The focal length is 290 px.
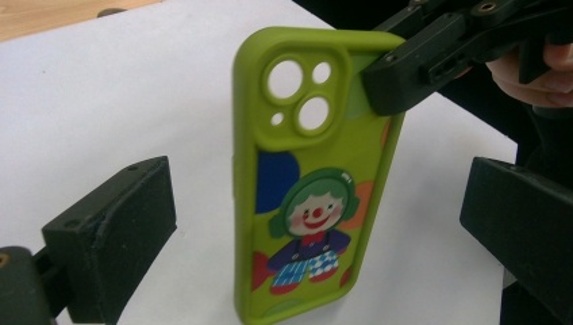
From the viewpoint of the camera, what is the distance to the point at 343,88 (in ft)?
0.37

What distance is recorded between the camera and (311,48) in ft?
0.33

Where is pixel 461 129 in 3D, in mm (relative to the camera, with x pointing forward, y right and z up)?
(404, 242, 46)

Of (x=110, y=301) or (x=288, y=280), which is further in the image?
(x=288, y=280)

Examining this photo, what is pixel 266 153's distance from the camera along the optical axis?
0.11 m

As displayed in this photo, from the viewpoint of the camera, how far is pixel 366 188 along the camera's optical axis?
0.15 m

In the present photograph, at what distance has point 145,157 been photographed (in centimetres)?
24.4

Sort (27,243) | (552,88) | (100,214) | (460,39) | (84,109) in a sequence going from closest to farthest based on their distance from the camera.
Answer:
(100,214)
(460,39)
(552,88)
(27,243)
(84,109)

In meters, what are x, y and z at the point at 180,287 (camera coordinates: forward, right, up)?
(0.195, -0.071, -0.083)

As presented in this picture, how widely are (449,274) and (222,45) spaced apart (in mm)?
350

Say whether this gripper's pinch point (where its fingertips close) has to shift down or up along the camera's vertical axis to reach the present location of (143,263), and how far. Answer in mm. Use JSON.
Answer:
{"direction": "down", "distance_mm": 18}

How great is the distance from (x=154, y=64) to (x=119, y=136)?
0.10 m

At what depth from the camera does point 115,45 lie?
0.31 m

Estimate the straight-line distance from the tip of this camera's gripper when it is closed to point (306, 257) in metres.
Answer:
0.06

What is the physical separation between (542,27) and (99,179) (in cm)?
26.8

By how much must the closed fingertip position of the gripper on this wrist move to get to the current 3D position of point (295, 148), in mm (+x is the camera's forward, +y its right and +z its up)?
(2, -6, 13)

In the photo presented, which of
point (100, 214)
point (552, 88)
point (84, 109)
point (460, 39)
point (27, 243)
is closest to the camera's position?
point (100, 214)

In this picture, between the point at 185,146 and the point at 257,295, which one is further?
the point at 185,146

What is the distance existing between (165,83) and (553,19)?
0.970 feet

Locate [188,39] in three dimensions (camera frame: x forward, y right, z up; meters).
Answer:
(0.352, -0.118, 0.148)

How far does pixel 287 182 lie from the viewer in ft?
0.41

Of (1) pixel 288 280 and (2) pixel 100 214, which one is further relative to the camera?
(1) pixel 288 280

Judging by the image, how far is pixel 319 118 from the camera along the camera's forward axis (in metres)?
0.33

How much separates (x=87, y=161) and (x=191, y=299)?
13.5cm

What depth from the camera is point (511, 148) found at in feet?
1.35

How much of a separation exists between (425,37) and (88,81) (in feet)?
0.95

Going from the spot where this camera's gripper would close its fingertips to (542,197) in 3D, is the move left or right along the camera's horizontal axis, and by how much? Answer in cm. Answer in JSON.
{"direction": "right", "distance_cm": 5.4}
